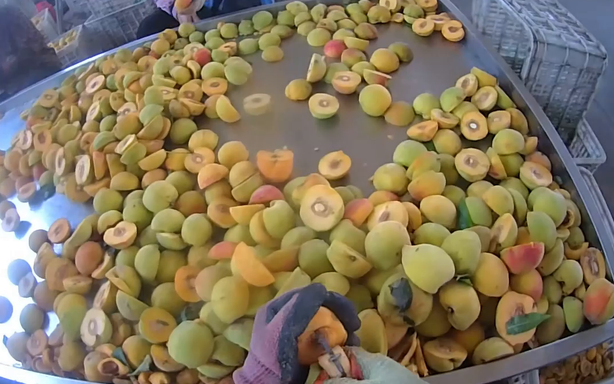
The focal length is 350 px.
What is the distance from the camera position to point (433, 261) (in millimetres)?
385

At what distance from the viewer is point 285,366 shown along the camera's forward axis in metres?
0.29

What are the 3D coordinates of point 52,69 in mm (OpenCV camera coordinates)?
(-1248, -656, 1359)

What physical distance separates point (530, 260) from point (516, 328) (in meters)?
0.09

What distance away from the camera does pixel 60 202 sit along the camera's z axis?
0.71 metres

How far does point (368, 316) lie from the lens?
1.281 ft

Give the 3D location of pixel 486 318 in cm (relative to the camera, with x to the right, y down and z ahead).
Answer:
(25.2, 16.6, 41.7)

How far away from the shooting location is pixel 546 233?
1.344 ft

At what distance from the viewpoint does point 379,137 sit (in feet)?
2.21

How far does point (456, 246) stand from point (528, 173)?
26.0 centimetres

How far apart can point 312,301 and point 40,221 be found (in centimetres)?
74.3

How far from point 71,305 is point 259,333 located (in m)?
0.40

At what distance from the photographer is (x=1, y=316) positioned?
0.51m

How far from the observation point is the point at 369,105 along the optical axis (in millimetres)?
683

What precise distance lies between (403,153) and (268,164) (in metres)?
0.24

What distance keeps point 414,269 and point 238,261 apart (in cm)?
21.6

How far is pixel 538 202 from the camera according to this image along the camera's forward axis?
0.47 metres

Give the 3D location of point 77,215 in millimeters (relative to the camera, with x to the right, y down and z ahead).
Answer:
(-521, 46, 680)
